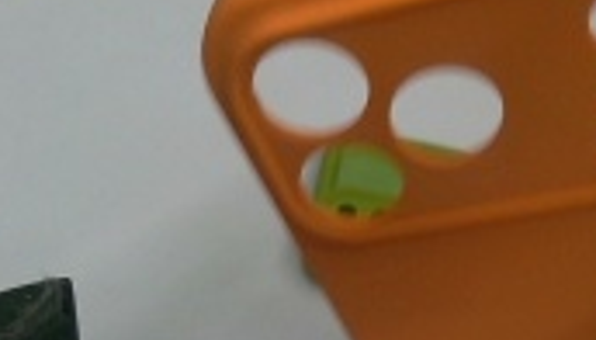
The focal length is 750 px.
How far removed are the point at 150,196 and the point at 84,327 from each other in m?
0.06

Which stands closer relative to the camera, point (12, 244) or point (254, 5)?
point (254, 5)

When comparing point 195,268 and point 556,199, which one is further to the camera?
point 195,268

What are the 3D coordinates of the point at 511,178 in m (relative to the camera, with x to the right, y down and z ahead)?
(0.034, 0.001, 0.117)

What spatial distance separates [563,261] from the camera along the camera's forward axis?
12.7 centimetres

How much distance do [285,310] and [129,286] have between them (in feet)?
0.18

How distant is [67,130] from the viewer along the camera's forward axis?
31.3cm

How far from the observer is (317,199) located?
12.8cm

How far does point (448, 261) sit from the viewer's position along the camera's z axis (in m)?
0.13

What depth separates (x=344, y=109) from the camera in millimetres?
341

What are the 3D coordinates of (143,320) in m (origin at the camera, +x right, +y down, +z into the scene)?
(-0.051, 0.051, 0.254)

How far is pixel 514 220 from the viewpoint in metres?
0.12

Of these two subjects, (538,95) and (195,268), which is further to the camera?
(195,268)

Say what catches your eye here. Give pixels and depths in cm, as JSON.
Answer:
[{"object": "orange case", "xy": [500, 220], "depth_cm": 12.1}]

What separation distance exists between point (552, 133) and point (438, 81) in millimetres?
257

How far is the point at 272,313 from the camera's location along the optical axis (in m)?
0.26

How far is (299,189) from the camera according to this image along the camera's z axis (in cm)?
12.2

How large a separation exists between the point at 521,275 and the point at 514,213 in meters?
0.02
